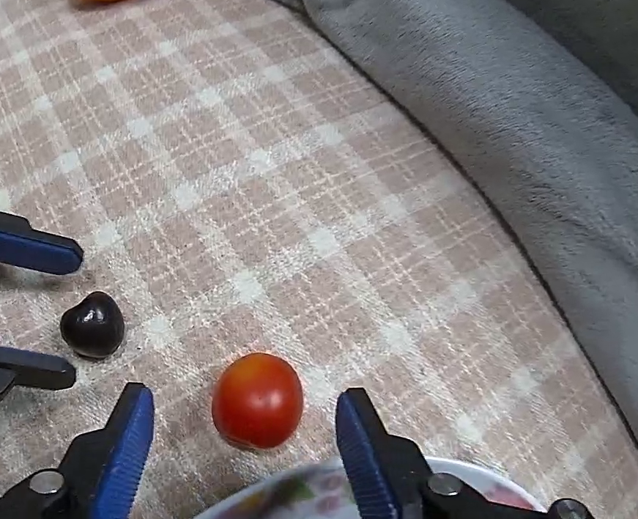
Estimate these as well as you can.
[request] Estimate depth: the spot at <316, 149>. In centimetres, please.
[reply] 21.0 cm.
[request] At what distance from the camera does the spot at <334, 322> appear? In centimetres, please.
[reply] 17.8 cm.
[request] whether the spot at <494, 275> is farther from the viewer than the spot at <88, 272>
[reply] Yes.
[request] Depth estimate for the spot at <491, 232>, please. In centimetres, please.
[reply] 20.8 cm.
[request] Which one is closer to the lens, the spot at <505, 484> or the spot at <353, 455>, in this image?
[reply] The spot at <353, 455>.
